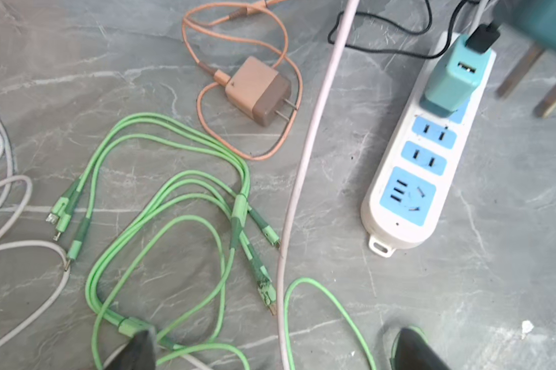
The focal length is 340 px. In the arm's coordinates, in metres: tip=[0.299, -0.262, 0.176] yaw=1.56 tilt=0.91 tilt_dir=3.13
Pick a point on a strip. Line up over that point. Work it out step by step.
Strip: pixel (405, 196)
Spot straight below the gripper: (279, 334)
Offset right in the image ~ 0.094 m
Offset up in the image ~ 0.087 m
Image right, in the arm's axes = (cos(yaw), sin(yaw)) = (cos(1.56), sin(1.56)) = (0.011, 1.000)
Image up, in the arm's axes = (-sin(yaw), cos(yaw)) = (-1.000, 0.011)
Move = offset right * image right + offset up * image up = 0.094 * (0.011, 1.000) + 0.087 * (-1.000, 0.011) = (-0.086, 0.095) m
Goal = tip + move = (0.299, -0.262) + (-0.086, 0.095) = (0.213, -0.167) m
Distance to move = sqrt((-0.086)**2 + 0.095**2) = 0.128 m
Lined up to begin with (within 0.02 m)? 0.128 >= 0.02, so no
